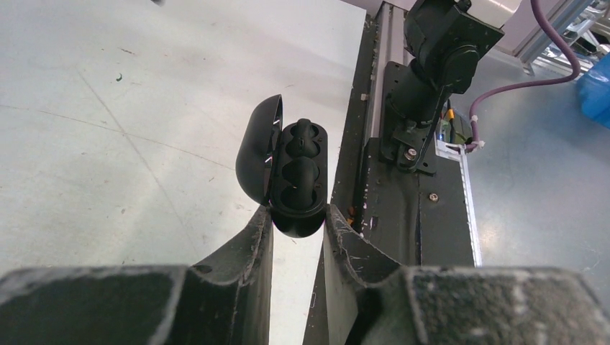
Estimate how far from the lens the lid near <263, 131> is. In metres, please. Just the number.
0.13
